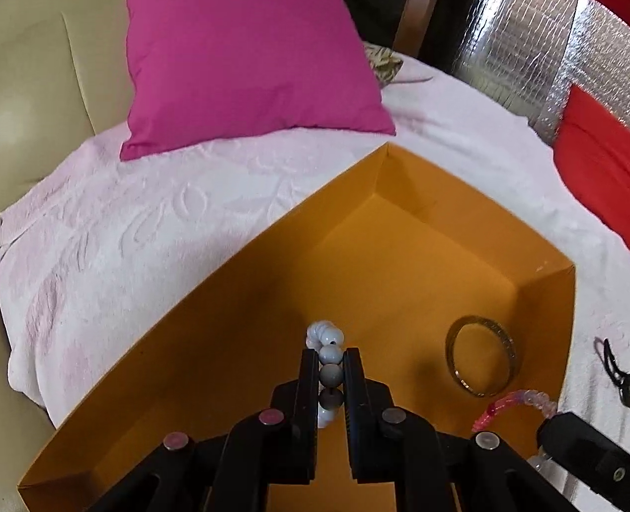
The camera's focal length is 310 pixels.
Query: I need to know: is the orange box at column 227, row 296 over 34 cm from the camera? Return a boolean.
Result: false
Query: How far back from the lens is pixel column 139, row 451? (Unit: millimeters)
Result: 130
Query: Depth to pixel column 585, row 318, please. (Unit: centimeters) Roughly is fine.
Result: 25
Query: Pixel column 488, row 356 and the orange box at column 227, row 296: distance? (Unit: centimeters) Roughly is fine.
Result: 19
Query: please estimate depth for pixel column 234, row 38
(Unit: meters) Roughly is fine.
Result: 0.29
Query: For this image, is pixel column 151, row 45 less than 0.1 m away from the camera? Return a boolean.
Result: false
